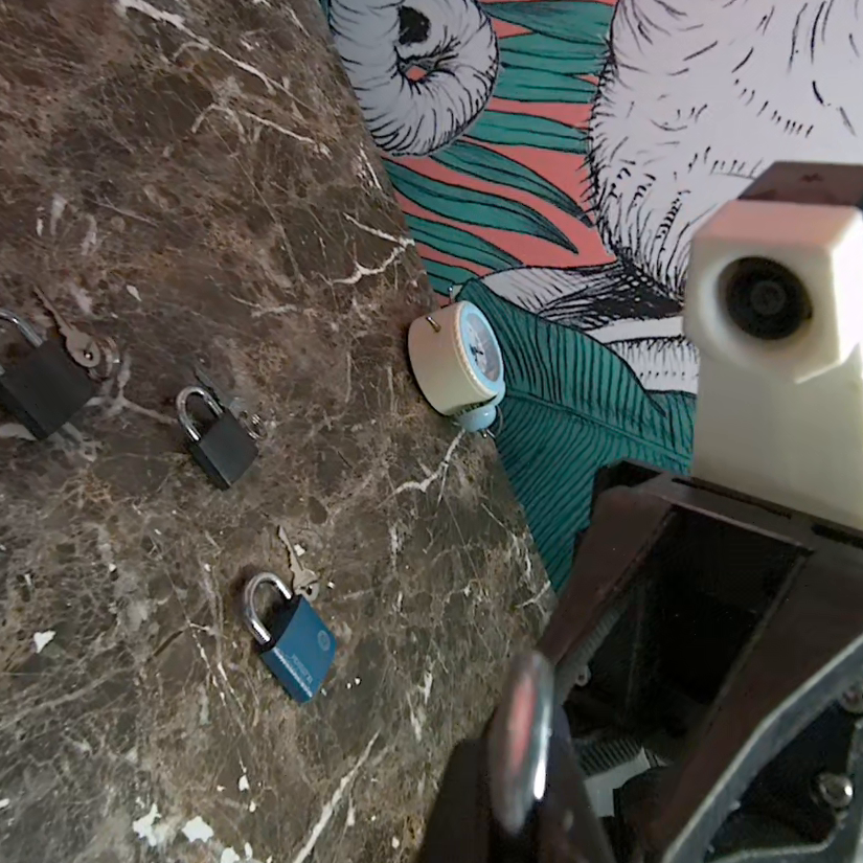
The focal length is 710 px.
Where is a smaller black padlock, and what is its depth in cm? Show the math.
Pixel: (224, 445)
Edges: (179, 393), (244, 473)
Apparent size = √((244 − 179)² + (473 − 393)²) = 103 px
True size ≈ 5.0 cm
Distance from the camera = focal length × true size / apparent size = 710 × 5.0 / 103 = 34.5 cm
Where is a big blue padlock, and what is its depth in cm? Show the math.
Pixel: (293, 645)
Edges: (251, 577), (321, 683)
Apparent size = √((321 − 251)² + (683 − 577)²) = 127 px
True size ≈ 6.2 cm
Distance from the camera = focal length × true size / apparent size = 710 × 6.2 / 127 = 34.7 cm
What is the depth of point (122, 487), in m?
0.318
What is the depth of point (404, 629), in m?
0.466
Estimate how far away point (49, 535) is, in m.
0.281
